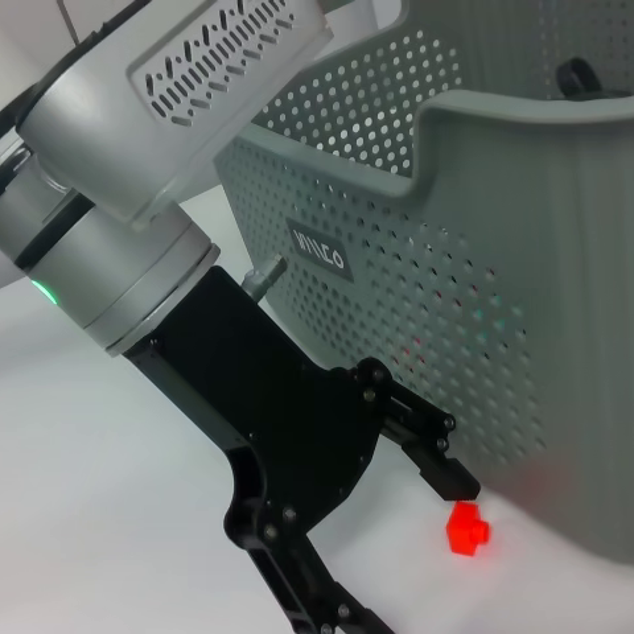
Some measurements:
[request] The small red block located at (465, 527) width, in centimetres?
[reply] 1.7 cm.
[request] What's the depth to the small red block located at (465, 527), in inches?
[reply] 12.9 in.
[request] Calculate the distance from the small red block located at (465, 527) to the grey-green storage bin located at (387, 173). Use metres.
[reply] 0.149 m.
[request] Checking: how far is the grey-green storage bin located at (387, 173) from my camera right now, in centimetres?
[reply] 28.4 cm.
